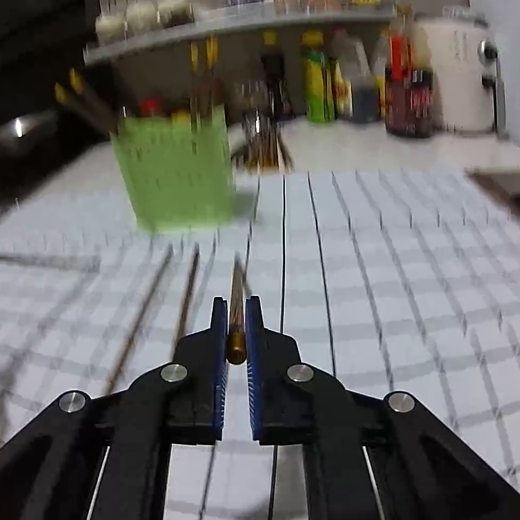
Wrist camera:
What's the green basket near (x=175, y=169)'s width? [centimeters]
13.8 centimeters
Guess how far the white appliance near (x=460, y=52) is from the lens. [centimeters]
52.3 centimeters
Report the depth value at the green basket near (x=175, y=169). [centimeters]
38.9 centimeters
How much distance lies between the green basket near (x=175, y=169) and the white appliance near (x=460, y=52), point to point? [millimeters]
667 millimeters
